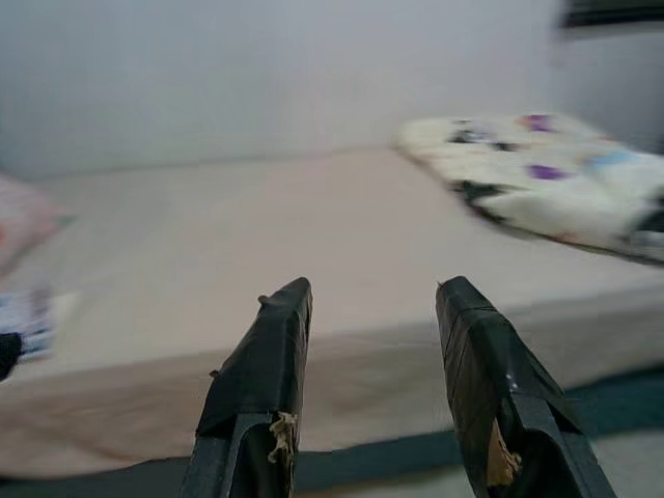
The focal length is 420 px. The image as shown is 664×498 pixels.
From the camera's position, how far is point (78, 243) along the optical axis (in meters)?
0.933

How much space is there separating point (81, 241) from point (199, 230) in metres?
0.277

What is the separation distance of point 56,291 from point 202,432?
2.933ft

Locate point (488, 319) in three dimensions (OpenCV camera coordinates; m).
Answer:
(0.029, 0.013, 0.078)

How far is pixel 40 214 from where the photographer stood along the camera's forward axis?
94.7 centimetres

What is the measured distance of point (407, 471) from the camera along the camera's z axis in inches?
31.48

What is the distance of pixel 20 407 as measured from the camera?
623mm

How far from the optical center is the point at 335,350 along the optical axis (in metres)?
0.624

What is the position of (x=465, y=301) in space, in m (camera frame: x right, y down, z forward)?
(0.028, 0.011, 0.087)

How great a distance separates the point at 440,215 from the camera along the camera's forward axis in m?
0.922

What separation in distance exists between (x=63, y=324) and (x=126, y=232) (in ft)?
0.936

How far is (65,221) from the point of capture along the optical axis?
1001 millimetres

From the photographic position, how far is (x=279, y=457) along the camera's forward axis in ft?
0.219

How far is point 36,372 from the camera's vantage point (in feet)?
2.042

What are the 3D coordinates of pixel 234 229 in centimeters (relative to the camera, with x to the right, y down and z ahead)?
(-20.7, -3.5, 90.3)

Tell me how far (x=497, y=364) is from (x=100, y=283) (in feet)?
2.852
